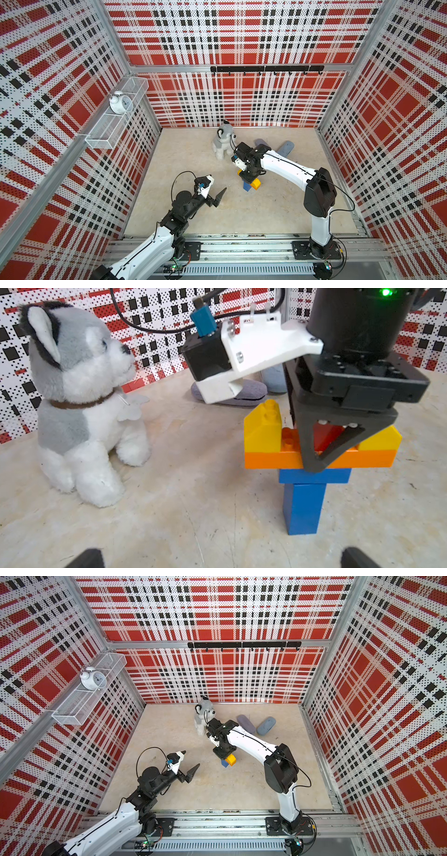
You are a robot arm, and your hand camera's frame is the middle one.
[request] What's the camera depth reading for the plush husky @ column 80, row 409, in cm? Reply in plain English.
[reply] About 30.2 centimeters from the camera.
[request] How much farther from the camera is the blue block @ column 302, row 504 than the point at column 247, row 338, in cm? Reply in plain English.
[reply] Roughly 8.6 centimeters farther from the camera.
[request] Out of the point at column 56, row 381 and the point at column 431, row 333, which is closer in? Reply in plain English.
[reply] The point at column 56, row 381 is the nearer one.
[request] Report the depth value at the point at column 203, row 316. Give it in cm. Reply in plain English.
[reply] Around 16.9 centimeters.
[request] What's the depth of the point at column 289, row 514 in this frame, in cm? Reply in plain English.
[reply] It's 27.3 centimeters away.
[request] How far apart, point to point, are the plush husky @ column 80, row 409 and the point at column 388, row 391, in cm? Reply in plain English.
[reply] They're about 31.5 centimeters apart.
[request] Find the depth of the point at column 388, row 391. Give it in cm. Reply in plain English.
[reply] Roughly 14.3 centimeters.
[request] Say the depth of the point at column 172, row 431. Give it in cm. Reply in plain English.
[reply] It's 45.3 centimeters away.
